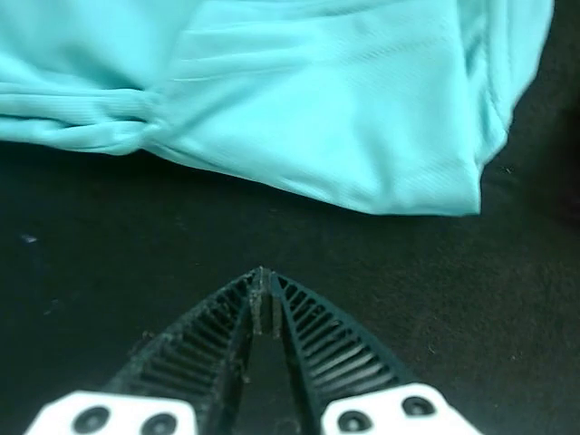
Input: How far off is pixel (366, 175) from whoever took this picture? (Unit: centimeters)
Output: 17.4 centimeters
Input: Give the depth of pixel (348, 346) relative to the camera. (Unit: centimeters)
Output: 9.5 centimeters
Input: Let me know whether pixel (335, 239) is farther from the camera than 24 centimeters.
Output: No
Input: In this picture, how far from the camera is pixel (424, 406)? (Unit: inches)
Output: 3.1 inches
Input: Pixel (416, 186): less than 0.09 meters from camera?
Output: No
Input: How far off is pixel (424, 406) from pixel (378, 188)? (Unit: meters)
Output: 0.107 meters
